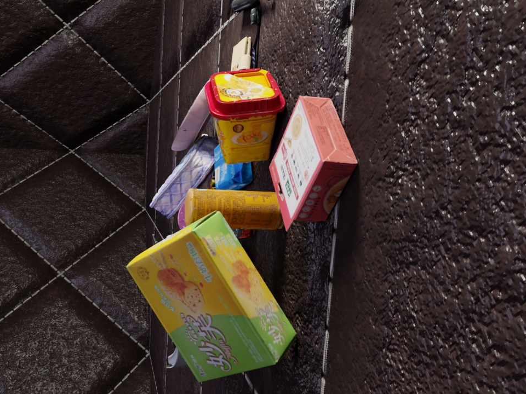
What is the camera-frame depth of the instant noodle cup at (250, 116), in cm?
80.8
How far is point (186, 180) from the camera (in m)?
1.113
